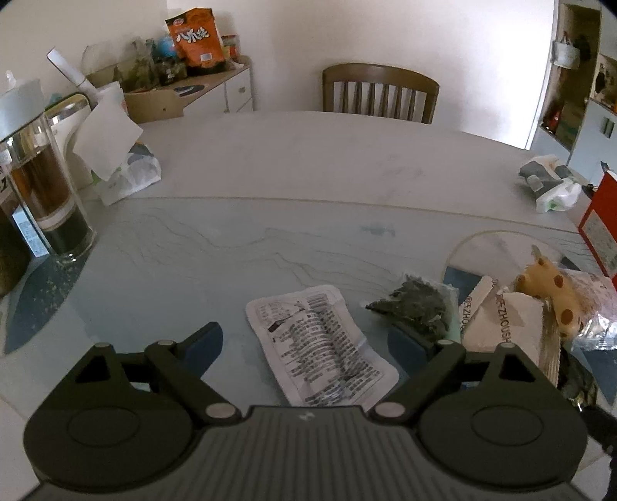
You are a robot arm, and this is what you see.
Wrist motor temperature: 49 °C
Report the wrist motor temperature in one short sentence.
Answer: The wrist motor temperature is 49 °C.
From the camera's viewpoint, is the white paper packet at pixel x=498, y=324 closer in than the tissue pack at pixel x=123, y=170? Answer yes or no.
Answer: Yes
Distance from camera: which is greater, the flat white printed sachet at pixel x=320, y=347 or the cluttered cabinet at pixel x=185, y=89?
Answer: The cluttered cabinet.
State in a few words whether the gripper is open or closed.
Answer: The gripper is open.
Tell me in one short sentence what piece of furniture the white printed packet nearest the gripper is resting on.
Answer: The white printed packet is on the table.
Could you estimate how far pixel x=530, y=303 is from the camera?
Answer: About 0.154 m from the camera.
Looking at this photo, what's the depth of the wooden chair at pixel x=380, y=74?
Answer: Looks like 0.917 m.
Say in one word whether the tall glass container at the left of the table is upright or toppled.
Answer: Upright
